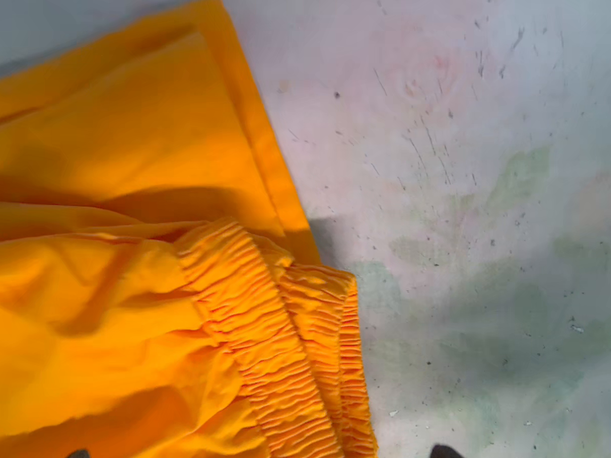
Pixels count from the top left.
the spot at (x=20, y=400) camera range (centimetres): 15.5
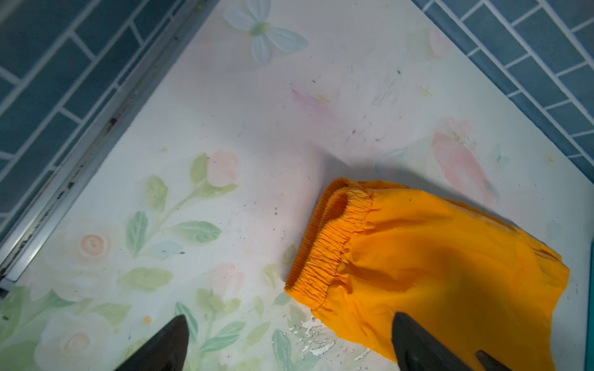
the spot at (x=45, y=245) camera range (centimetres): 21.7
